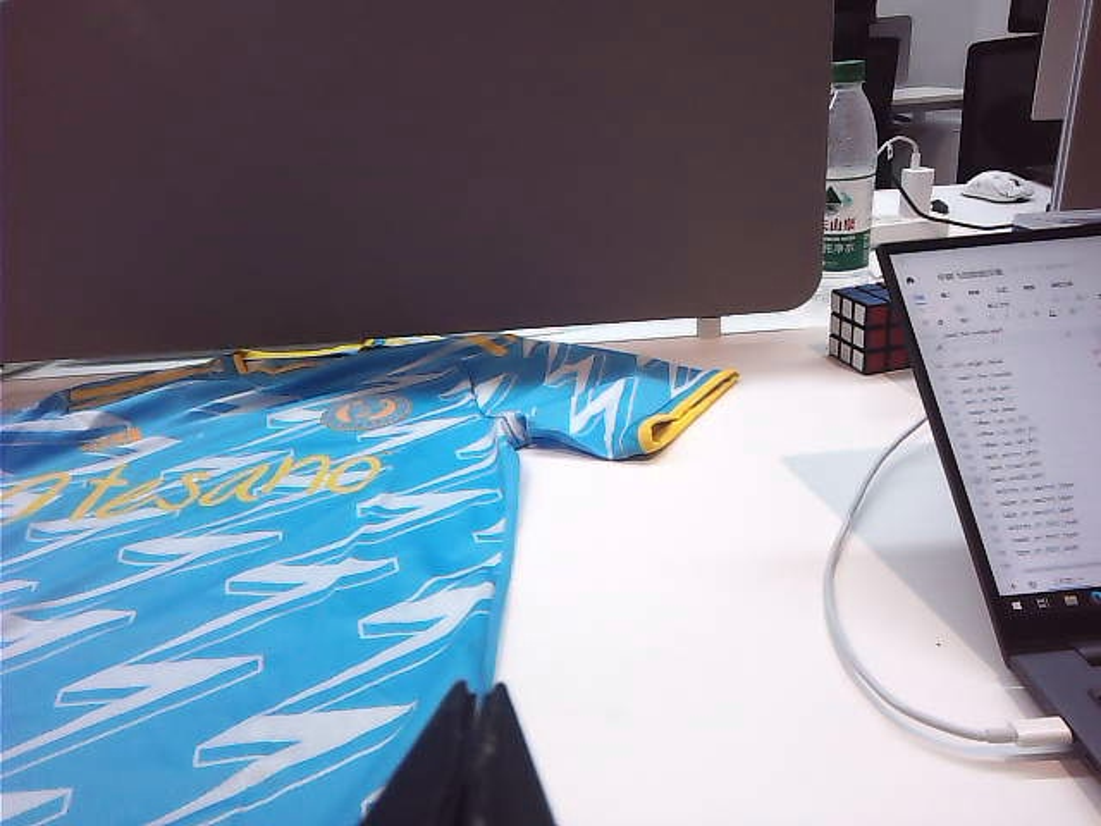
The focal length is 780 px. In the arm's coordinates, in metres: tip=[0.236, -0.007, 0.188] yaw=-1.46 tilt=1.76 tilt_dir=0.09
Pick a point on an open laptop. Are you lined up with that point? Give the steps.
Open laptop: pixel (1015, 432)
Spot straight below the gripper: below the image
Error right in the image ~ 0.208 m
Error up in the image ~ 0.263 m
Image right, in the arm's axes = (cos(yaw), sin(yaw)) = (cos(-1.46), sin(-1.46)) = (0.111, -0.994)
Image up, in the arm's axes = (-sin(yaw), cos(yaw)) = (0.994, 0.111)
Move = error right * image right + error up * image up = 0.208 * (0.111, -0.994) + 0.263 * (0.994, 0.111) = (0.285, -0.178) m
Goal = tip + move = (0.236, -0.007) + (0.285, -0.178) = (0.521, -0.185) m
Length of the move = sqrt(0.285**2 + (-0.178)**2) = 0.336 m
Lined up (within 0.02 m)? 0.336 >= 0.02, so no
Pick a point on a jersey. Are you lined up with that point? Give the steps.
Jersey: pixel (226, 570)
Spot straight below the gripper: below the image
Error right in the image ~ -0.201 m
Error up in the image ~ 0.310 m
Image right, in the arm's axes = (cos(yaw), sin(yaw)) = (cos(-1.46), sin(-1.46)) = (0.111, -0.994)
Image up, in the arm's axes = (-sin(yaw), cos(yaw)) = (0.994, 0.111)
Move = error right * image right + error up * image up = -0.201 * (0.111, -0.994) + 0.310 * (0.994, 0.111) = (0.286, 0.234) m
Goal = tip + move = (0.236, -0.007) + (0.286, 0.234) = (0.522, 0.227) m
Length of the move = sqrt(0.286**2 + 0.234**2) = 0.370 m
Lined up (within 0.02 m)? 0.370 >= 0.02, so no
